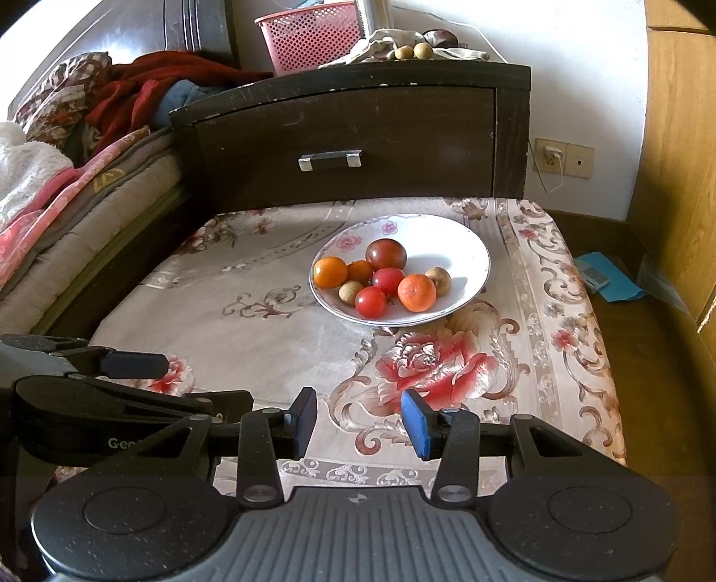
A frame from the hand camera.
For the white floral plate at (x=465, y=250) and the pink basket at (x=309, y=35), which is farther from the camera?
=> the pink basket
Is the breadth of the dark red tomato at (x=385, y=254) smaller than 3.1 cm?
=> no
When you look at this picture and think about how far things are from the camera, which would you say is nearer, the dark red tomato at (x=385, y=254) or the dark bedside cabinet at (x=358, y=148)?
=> the dark red tomato
